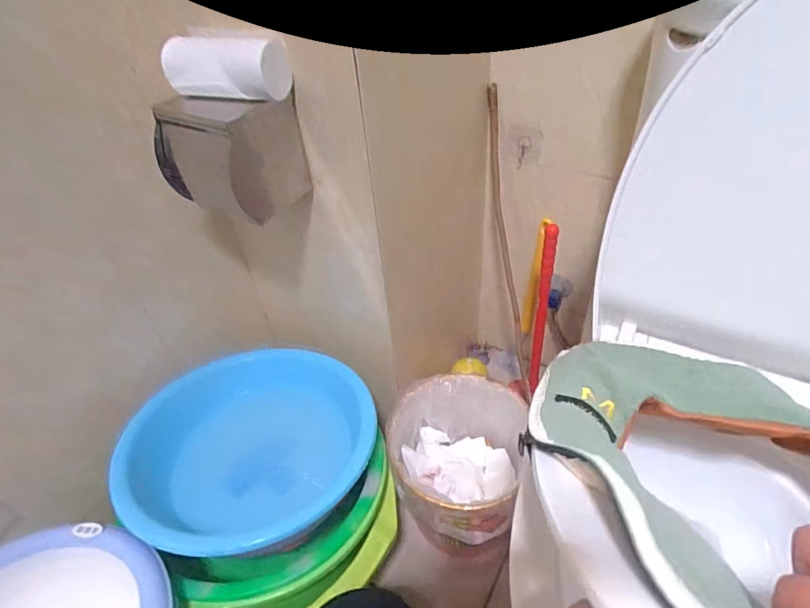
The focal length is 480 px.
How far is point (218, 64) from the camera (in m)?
0.499
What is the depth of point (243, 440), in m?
0.635
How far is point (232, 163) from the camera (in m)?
0.534
